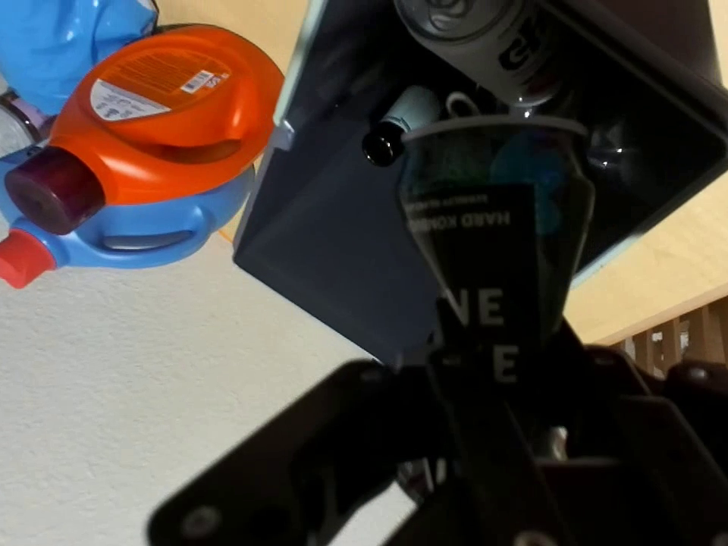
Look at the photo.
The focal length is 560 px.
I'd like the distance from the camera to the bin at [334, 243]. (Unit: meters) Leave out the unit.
0.354
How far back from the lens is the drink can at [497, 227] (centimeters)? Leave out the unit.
13.4
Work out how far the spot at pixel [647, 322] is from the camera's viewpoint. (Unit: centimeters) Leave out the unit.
67.4
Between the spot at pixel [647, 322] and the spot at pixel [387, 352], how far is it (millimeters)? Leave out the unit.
486
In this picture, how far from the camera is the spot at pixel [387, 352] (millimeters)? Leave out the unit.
325
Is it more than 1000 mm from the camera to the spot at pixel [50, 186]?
No
